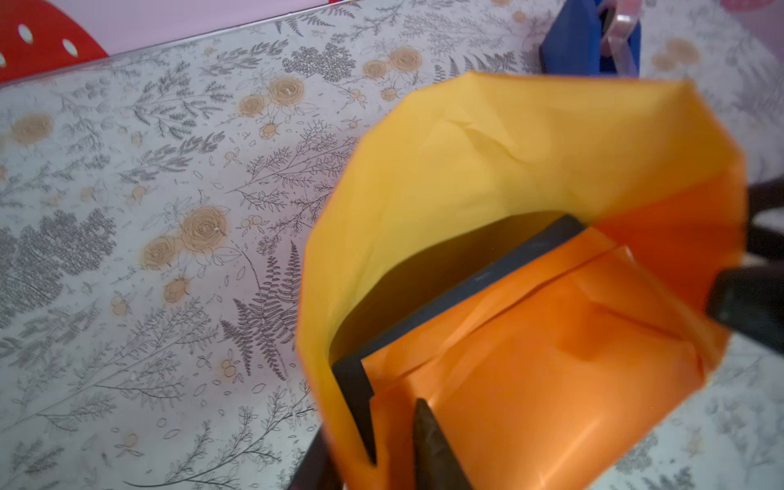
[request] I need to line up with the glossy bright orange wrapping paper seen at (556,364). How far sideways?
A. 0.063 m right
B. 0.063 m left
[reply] A.
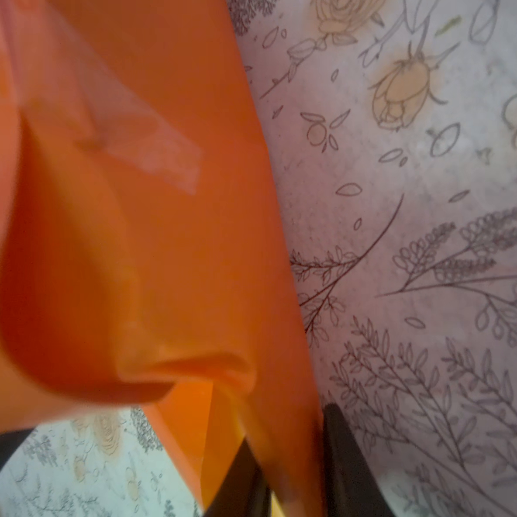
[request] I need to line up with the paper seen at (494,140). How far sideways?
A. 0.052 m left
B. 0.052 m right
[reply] B.
